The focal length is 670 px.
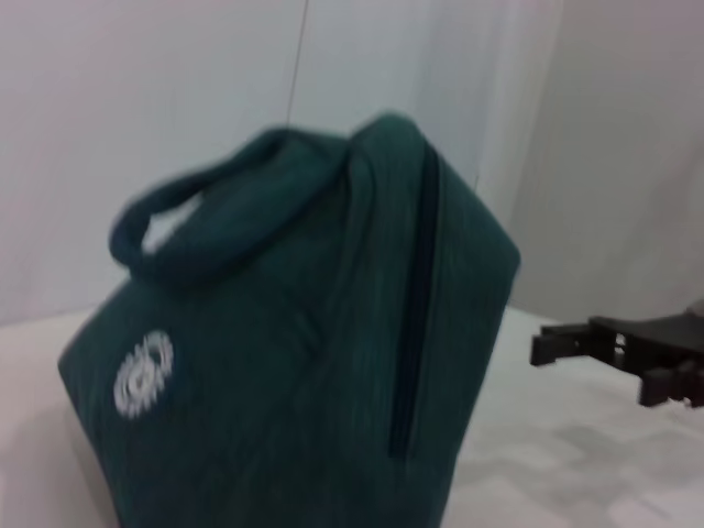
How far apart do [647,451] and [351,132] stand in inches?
20.75

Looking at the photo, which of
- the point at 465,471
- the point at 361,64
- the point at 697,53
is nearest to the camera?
the point at 465,471

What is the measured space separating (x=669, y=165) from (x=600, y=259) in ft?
0.802

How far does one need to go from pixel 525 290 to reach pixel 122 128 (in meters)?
1.211

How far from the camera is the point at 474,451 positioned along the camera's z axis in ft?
1.591

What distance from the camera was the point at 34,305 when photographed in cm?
54.7

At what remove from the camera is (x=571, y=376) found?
0.694m

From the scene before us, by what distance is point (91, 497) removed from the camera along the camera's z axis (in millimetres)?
350

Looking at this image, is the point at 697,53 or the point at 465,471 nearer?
the point at 465,471

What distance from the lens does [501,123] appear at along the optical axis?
4.492 feet

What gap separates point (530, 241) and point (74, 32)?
49.49 inches

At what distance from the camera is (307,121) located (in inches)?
31.27

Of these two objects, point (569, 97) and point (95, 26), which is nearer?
point (95, 26)

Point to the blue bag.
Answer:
[308,363]

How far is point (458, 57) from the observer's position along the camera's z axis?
1097 millimetres

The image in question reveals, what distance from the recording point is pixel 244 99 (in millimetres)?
687

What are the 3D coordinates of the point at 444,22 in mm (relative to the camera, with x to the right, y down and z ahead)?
(151, -370, 1021)

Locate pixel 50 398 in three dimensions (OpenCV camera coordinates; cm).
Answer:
(-19.1, 8.6, 43.9)
